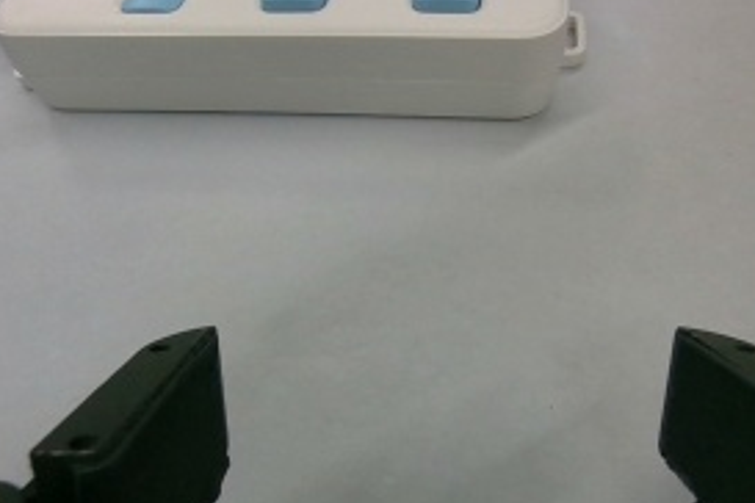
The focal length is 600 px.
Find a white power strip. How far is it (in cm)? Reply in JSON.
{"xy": [391, 51], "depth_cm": 16.1}
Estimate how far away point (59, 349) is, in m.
0.15
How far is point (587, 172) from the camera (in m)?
0.17
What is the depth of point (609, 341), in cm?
14.3
